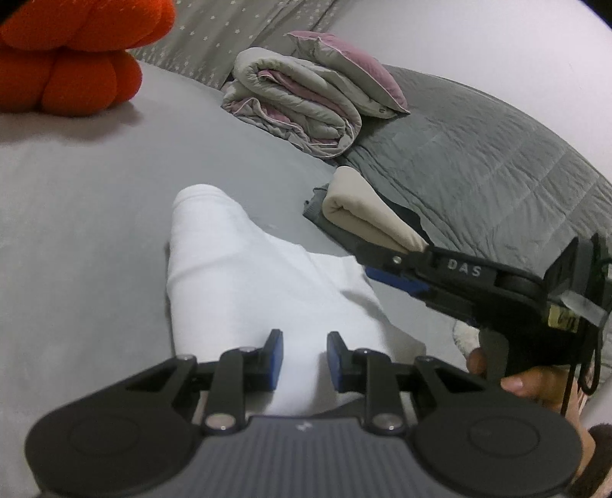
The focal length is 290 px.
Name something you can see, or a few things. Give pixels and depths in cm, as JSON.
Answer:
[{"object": "grey bed", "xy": [76, 229], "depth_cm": 16.0}, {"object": "white garment", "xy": [244, 276], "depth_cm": 17.9}, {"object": "grey quilted blanket", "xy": [496, 164], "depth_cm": 71.7}]

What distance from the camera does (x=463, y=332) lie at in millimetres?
448

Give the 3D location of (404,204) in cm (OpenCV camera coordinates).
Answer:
(32.5, -22.0, 87.3)

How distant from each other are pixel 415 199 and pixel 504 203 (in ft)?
0.95

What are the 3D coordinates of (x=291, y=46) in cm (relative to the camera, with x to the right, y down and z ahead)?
(-9.6, -183.4, 181.7)

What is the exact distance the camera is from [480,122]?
2.563ft

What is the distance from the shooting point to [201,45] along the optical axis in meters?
1.53

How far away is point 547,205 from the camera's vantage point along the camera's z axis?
588mm

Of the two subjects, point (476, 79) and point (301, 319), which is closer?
point (301, 319)

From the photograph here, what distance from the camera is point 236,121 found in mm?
764

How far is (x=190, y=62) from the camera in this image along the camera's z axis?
1600 mm

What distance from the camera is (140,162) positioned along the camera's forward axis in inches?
10.98

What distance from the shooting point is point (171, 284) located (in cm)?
16.9

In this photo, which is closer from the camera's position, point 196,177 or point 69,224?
point 69,224

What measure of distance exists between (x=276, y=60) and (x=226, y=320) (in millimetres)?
909

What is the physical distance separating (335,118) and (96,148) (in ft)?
2.83

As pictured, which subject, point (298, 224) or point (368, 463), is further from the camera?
point (298, 224)

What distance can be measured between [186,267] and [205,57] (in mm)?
2258
